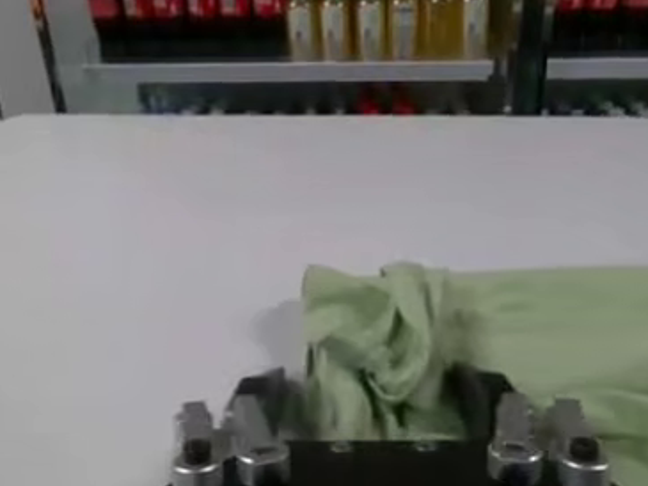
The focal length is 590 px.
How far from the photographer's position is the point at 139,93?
1.538 metres

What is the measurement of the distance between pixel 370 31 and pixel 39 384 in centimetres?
110.3

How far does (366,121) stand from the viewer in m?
0.569

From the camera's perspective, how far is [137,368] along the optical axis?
0.266 m

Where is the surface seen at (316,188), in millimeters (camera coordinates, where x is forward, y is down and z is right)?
(434, -40, -5)

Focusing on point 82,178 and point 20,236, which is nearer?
point 20,236

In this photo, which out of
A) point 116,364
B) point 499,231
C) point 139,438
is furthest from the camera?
point 499,231

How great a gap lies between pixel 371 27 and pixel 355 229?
95.0 cm

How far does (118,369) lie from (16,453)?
53 mm

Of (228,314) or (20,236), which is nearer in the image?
(228,314)

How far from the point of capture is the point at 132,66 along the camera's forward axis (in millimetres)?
1263

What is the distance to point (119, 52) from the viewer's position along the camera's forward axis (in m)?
1.294

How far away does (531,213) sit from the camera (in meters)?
0.383

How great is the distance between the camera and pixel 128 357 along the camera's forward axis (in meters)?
0.274

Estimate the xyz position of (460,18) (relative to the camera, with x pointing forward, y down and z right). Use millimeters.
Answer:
(1192, -458, 280)

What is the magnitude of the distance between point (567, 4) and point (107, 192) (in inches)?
41.78

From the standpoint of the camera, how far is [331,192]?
0.426 metres

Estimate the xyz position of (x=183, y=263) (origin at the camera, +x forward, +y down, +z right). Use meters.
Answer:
(0.348, 0.012, -0.083)

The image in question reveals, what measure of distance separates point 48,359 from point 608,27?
1249mm

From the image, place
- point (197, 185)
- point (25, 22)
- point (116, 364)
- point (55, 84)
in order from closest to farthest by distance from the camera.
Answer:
point (116, 364)
point (197, 185)
point (55, 84)
point (25, 22)

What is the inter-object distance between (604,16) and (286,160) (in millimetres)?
986

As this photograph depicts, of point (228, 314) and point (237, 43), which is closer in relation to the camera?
point (228, 314)

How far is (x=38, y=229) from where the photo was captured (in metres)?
0.394
